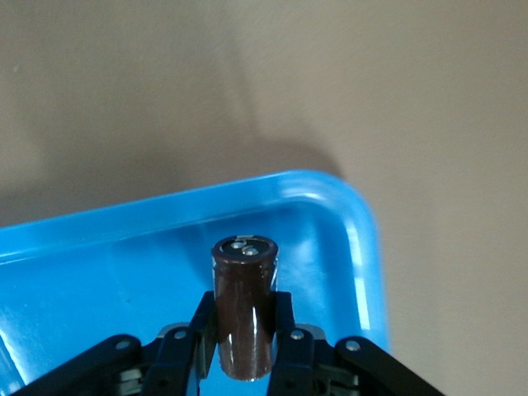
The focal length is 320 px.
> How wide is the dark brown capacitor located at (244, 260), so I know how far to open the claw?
0.025 m
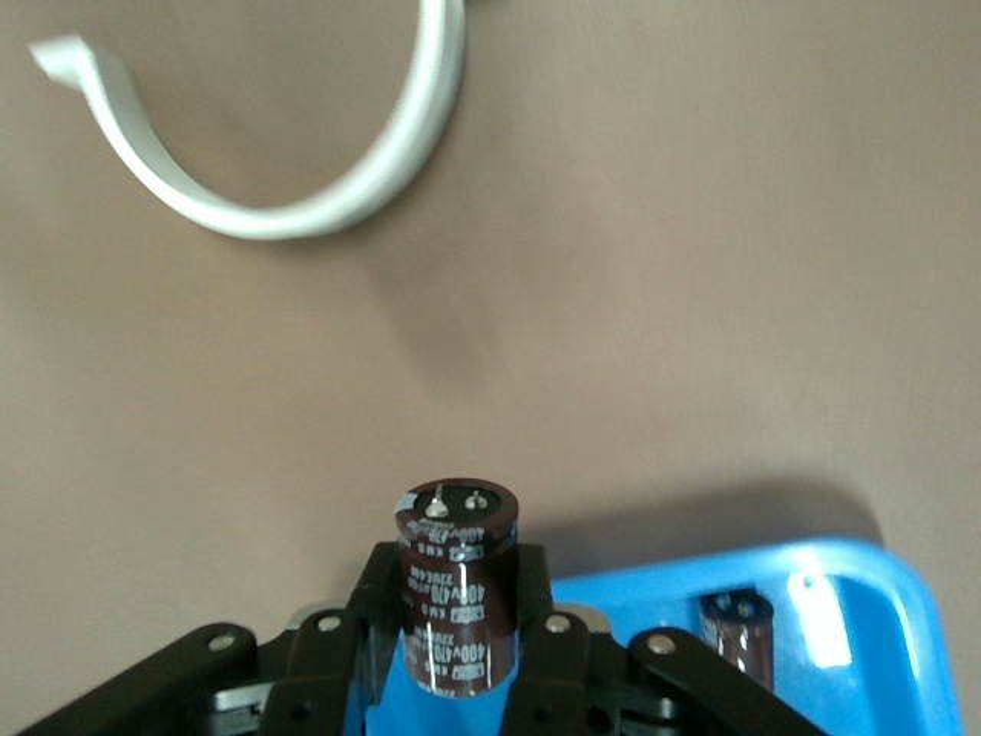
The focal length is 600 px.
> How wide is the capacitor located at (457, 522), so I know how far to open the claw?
0.027 m
